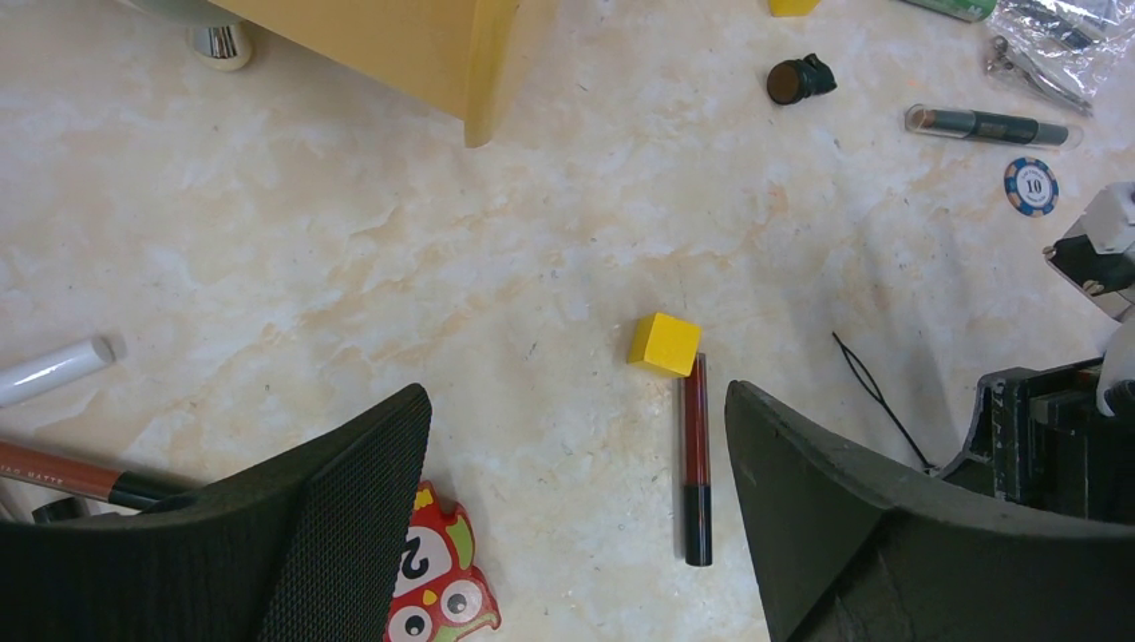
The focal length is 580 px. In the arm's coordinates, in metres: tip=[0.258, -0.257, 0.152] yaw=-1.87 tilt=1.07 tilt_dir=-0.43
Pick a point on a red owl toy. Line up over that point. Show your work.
Red owl toy: at (443, 607)
Where the gripper would land: (511, 412)
Error right in the picture ≈ -0.028 m
Error up in the picture ≈ -0.084 m
Picture right, in the arm's axes = (cos(yaw), sin(yaw)) = (cos(-1.87), sin(-1.87)) = (-0.295, -0.956)
Picture up, in the arm's axes = (-sin(yaw), cos(yaw)) = (0.956, -0.295)
Move = error right · picture right + error up · picture up = -0.028 · (-0.295, -0.956) + (-0.084) · (0.956, -0.295) = (-0.072, 0.052) m
Goal = tip + move = (0.258, -0.257) + (-0.072, 0.052) = (0.186, -0.205) m
Distance to move = √((-0.072)² + 0.052²) = 0.089 m
Already lined up (within 0.02 m)? 0.089 ≥ 0.02, so no
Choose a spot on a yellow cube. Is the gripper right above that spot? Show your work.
Yellow cube: at (664, 348)
Where the gripper would land: (511, 412)
Error right in the picture ≈ 0.068 m
Error up in the picture ≈ 0.029 m
Picture right, in the arm's axes = (cos(yaw), sin(yaw)) = (cos(-1.87), sin(-1.87)) = (-0.295, -0.956)
Picture up, in the arm's axes = (-sin(yaw), cos(yaw)) = (0.956, -0.295)
Move = error right · picture right + error up · picture up = 0.068 · (-0.295, -0.956) + 0.029 · (0.956, -0.295) = (0.008, -0.074) m
Goal = tip + move = (0.258, -0.257) + (0.008, -0.074) = (0.266, -0.331) m
Distance to move = √(0.008² + (-0.074)²) = 0.074 m
Lined up (within 0.02 m)? 0.074 ≥ 0.02, so no
